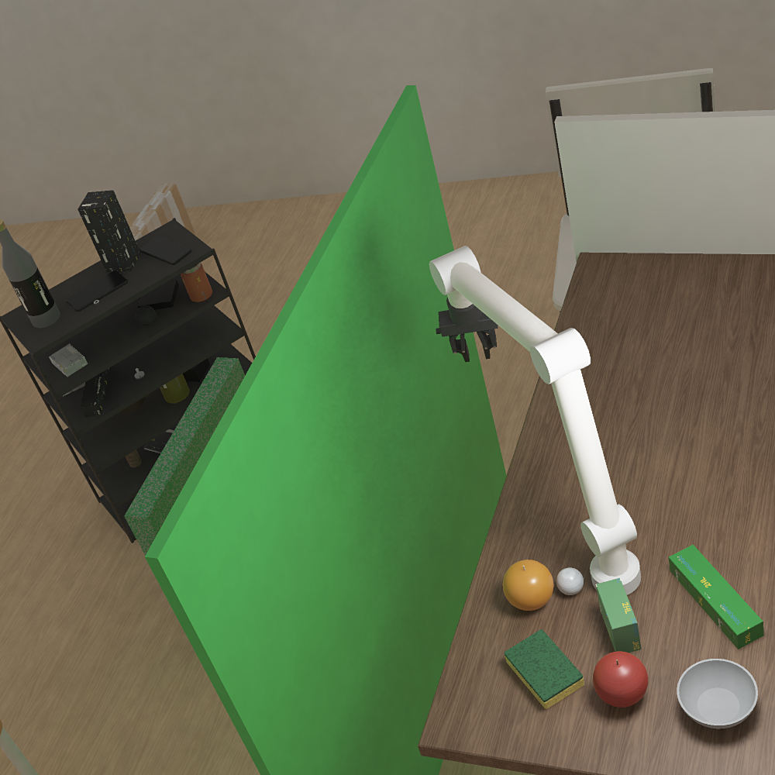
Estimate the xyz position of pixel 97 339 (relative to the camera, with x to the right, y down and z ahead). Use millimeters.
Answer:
(-771, -127, 3404)

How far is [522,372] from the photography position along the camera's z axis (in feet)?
12.476

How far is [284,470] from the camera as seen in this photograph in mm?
2067

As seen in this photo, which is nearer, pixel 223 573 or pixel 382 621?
pixel 223 573

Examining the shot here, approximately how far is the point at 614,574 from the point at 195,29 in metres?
3.021

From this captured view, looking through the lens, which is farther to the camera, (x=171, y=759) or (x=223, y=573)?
(x=171, y=759)

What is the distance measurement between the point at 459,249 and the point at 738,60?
2486mm

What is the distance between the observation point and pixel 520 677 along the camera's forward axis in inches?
75.54

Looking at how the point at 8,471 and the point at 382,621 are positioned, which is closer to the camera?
the point at 382,621

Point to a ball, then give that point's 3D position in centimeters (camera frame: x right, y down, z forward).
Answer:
(570, 581), at (28.4, 30.2, 199.2)

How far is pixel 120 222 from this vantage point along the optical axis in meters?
3.306

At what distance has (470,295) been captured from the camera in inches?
77.46

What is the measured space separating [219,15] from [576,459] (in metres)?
2.948

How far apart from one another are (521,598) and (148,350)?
185.7cm

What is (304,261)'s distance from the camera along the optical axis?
4482 millimetres

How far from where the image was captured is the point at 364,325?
2.348 meters

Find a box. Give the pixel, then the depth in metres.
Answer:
(618, 616), 1.887 metres

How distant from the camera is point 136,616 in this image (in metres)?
3.426

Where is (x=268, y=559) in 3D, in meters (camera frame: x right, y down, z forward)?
(-0.189, 0.272, 2.031)
